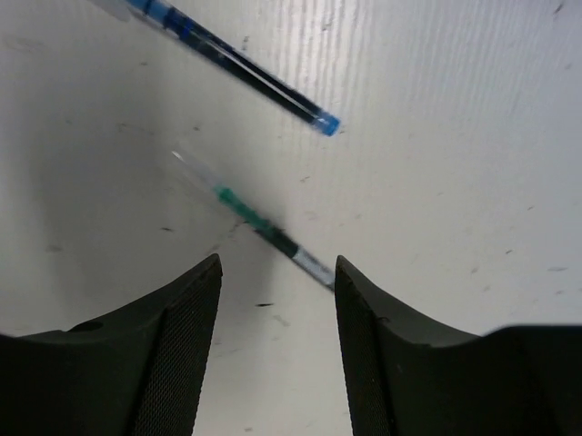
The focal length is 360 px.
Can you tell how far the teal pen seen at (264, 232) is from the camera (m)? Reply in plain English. It's 0.188 m away.
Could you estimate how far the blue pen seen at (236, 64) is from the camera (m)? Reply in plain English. 0.151 m from the camera.
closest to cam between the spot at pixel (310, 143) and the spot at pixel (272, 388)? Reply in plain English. The spot at pixel (310, 143) is in front.
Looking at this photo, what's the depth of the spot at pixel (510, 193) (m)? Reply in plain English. About 0.213 m.
